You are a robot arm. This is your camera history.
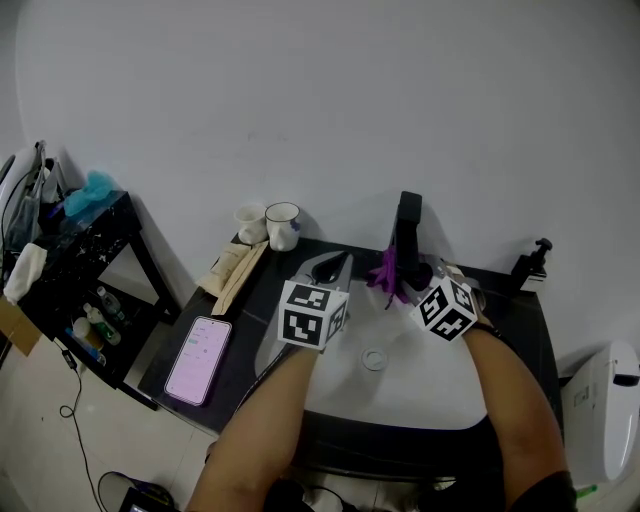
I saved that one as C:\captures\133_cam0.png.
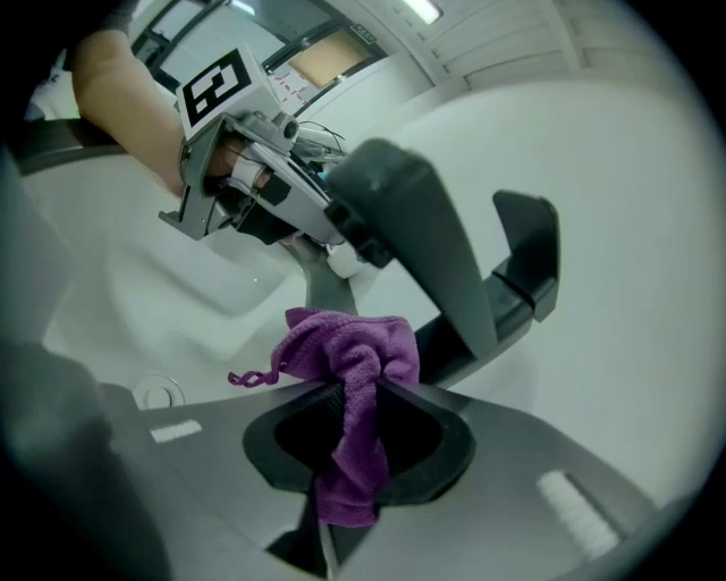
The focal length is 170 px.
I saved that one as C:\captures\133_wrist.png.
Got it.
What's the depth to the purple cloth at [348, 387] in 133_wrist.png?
9.4 centimeters

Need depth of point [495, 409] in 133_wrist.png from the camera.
4.8 centimeters

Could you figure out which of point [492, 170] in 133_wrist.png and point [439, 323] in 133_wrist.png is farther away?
point [492, 170] in 133_wrist.png

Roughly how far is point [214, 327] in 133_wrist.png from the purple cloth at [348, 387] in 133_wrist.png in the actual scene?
21.8 centimeters

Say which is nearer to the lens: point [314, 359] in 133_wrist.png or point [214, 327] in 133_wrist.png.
point [314, 359] in 133_wrist.png

